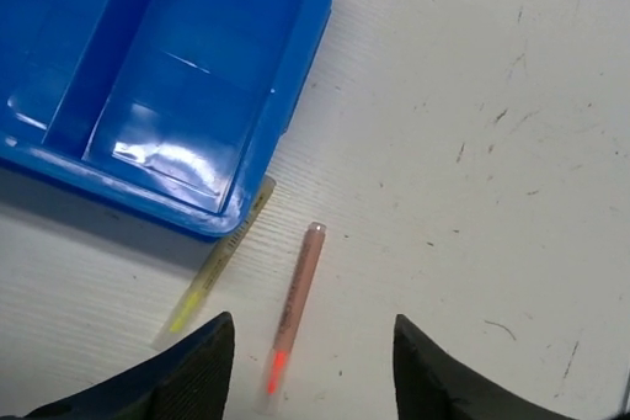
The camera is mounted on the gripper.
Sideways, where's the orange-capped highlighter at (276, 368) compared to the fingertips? 1.1 in to the left.
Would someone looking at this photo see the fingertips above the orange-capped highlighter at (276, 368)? Yes.
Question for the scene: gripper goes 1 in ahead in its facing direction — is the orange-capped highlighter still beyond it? Yes.
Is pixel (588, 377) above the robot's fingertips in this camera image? No.
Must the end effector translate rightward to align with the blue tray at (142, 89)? No.
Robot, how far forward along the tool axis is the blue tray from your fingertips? Approximately 6.7 in.
